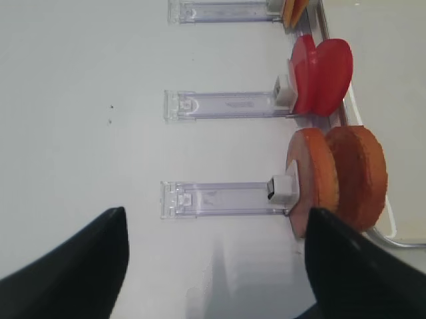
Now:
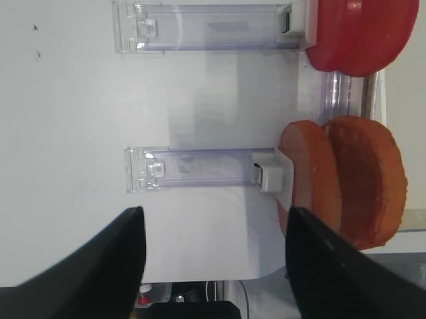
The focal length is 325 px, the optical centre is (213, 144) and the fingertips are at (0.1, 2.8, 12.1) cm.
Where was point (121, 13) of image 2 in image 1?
[169, 97]
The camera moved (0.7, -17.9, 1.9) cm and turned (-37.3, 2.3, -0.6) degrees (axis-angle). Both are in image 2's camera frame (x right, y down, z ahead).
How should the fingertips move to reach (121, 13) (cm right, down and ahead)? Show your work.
Match in image 1: (169, 97)
Lens distortion: small
Without the rotation = (169, 97) rotated by (37.3, -2.3, 0.6) degrees = (136, -190)
Disparity in y = -190 - 13 = -203 px
Pixels from centre = -190 - 144 = -334 px
Depth = (focal length × move down - pixels from centre × move ahead) / disparity = (325 × (-17.9) - (-334) × 1.9) / (-203) = (-5817.5 - (-634.6)) / (-203) = -5182.9 / (-203) = 25.5 cm
Right of the camera = (x - centre x) × depth / focal length = (121 - 213) × 25.5 / 325 = -7.2 cm
Down from the camera = (y - centre y) × depth / focal length = (13 - 144) × 25.5 / 325 = -10.3 cm
Offset = (right, down, depth) - fingertips = (-7.2, -10.3, 25.5) - (0.1, 2.8, 12.1) = (-7.3, -13.1, 13.4) cm
Between the fingers? no
